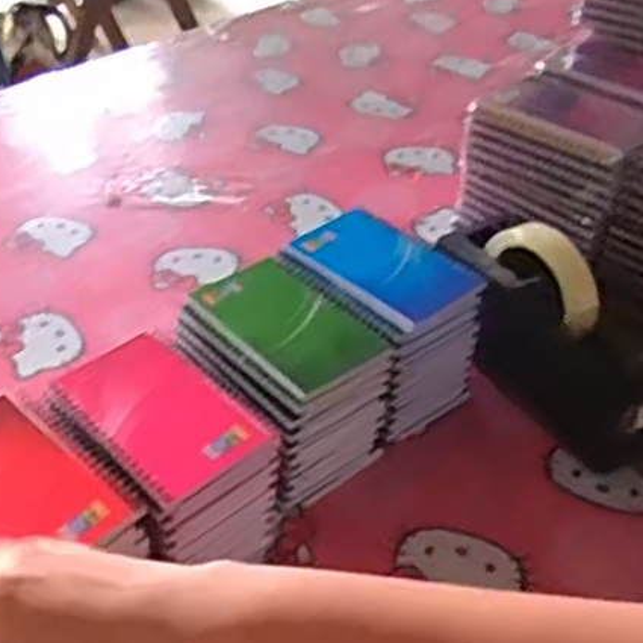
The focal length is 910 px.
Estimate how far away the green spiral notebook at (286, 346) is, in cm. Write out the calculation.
Edge pixels: (182, 311), (388, 360)
Physical size ≈ 14.7 cm
Size in pixels = √((388 - 182)² + (360 - 311)²) = 212 px
Depth = focal length × physical size / size in pixels = 910 × 14.7 / 212 = 63.1 cm
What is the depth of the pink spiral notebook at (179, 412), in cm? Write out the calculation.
Edge pixels: (52, 385), (277, 465)
Physical size ≈ 15.1 cm
Size in pixels = √((277 - 52)² + (465 - 385)²) = 239 px
Depth = focal length × physical size / size in pixels = 910 × 15.1 / 239 = 57.5 cm
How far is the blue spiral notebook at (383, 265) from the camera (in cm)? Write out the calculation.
Edge pixels: (283, 250), (482, 286)
Physical size ≈ 15.2 cm
Size in pixels = √((482 - 283)² + (286 - 250)²) = 202 px
Depth = focal length × physical size / size in pixels = 910 × 15.2 / 202 = 68.5 cm
